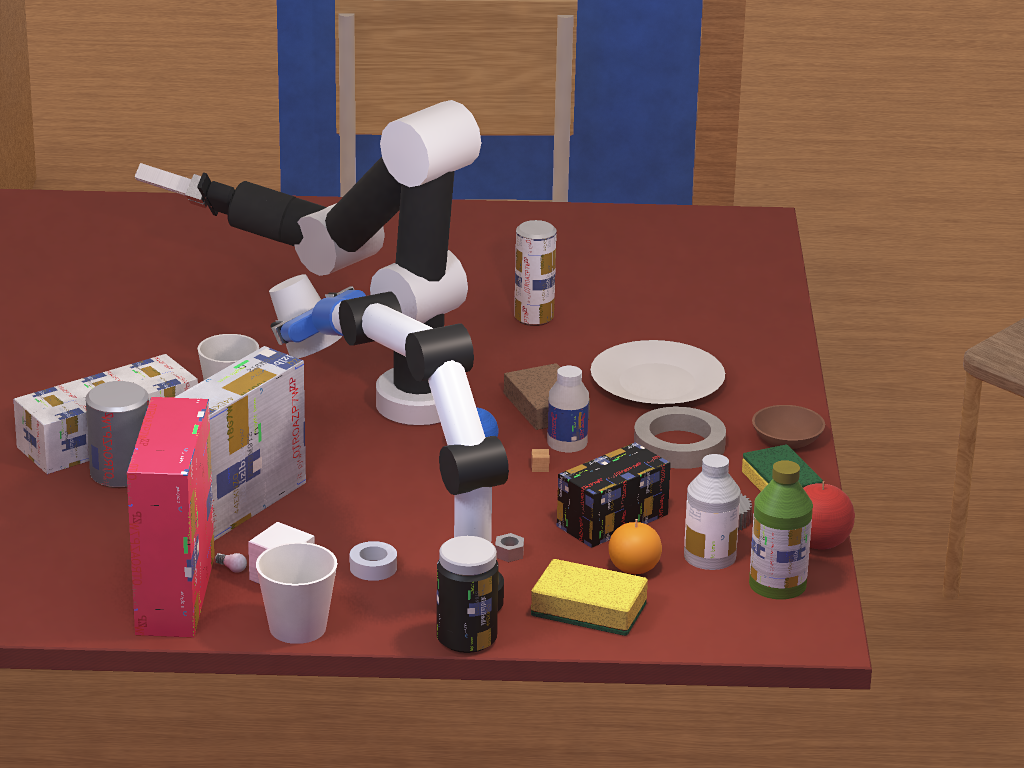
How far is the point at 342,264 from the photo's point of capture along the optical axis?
12.418ft

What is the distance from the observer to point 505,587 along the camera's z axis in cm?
326.2

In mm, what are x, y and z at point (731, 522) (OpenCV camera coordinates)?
(250, 158, 3282)

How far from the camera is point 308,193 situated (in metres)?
5.44

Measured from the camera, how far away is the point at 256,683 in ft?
15.22

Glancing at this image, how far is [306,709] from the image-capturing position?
180.26 inches

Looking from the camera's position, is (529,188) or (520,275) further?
(529,188)

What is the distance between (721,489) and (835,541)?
15.8 centimetres

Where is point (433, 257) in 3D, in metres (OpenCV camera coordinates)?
(-0.095, -0.153, 3.495)

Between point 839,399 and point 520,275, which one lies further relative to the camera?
point 839,399

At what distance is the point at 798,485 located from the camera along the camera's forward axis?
3211 mm

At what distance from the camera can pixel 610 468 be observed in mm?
3359

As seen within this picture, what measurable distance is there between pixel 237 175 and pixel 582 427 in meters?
2.97

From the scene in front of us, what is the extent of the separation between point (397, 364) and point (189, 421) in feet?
1.55

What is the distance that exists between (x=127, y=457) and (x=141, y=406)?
6.5 centimetres

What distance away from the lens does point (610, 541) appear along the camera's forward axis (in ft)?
10.77

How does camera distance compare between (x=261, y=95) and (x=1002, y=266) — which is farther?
(x=261, y=95)
